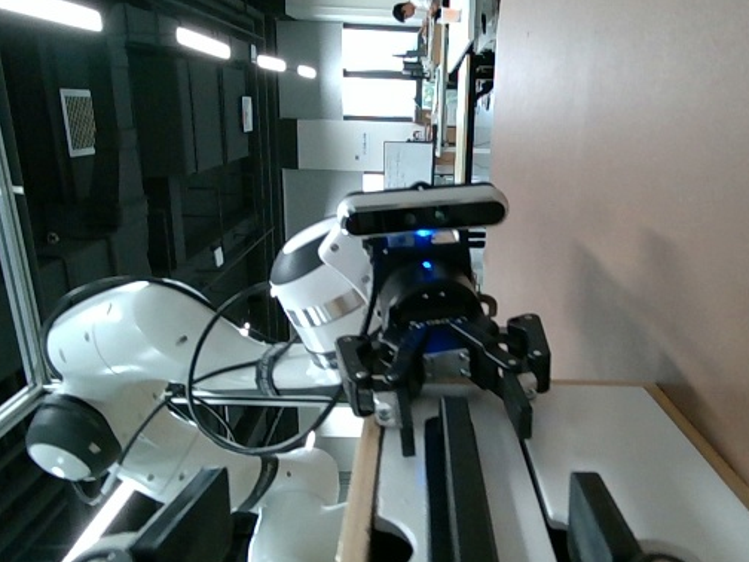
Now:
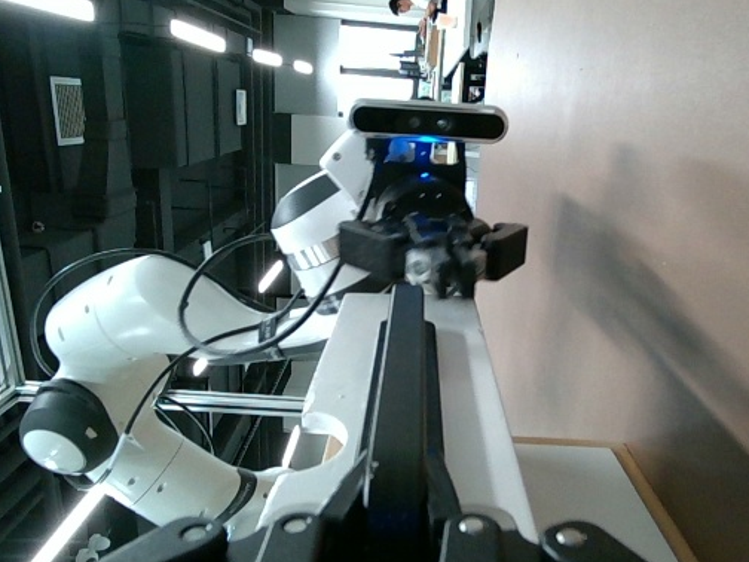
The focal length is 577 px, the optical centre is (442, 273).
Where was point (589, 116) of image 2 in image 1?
[605, 78]
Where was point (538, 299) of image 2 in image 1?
[559, 267]
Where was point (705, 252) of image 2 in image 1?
[730, 181]
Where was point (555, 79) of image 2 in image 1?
[568, 49]
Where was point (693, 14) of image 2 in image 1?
out of view
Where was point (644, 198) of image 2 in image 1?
[665, 144]
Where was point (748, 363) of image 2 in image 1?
out of view
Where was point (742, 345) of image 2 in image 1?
out of view
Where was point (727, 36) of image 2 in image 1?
out of view
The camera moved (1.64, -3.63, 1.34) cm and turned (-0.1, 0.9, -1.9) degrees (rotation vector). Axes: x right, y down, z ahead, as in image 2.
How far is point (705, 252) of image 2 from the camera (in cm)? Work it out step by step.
In image 1: (730, 181)
Lens distortion: small
Without the rotation = (730, 181) rotated by (0.1, -0.9, 1.9) degrees = (722, 190)
Disparity in y = 190 - 252 = -62 px
Pixels from centre = 190 - 273 = -83 px
Depth = (focal length × move down - pixels from centre × move ahead) / disparity = (577 × (-3.63) - (-83) × 1.34) / (-62) = (-2094.51 - (-111.22)) / (-62) = -1983.29 / (-62) = 32.0 cm
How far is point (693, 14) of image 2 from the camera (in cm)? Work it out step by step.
In image 1: out of view, so can't triangulate
Estimated depth ≈ 34.3 cm
